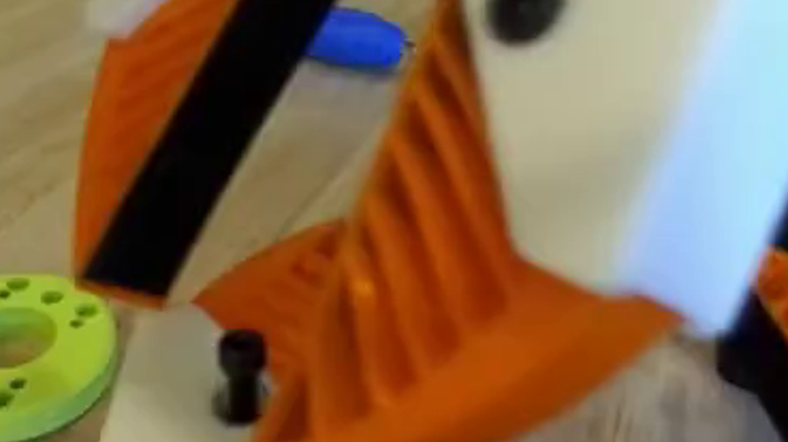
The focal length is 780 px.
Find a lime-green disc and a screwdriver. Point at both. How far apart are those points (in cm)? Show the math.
Lime-green disc: pixel (9, 357), depth ≈ 35.1 cm
Screwdriver: pixel (359, 37), depth ≈ 61.4 cm
Offset in the image plane ≈ 26.1 cm
Depth offset = 61.4 - 35.1 = 26.3 cm
Total distance = √(offset in the image plane² + depth offset²) = √(26.1² + 26.3²) = 37.1 cm
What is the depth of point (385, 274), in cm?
11.0
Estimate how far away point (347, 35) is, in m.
0.615
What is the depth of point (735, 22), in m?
0.082
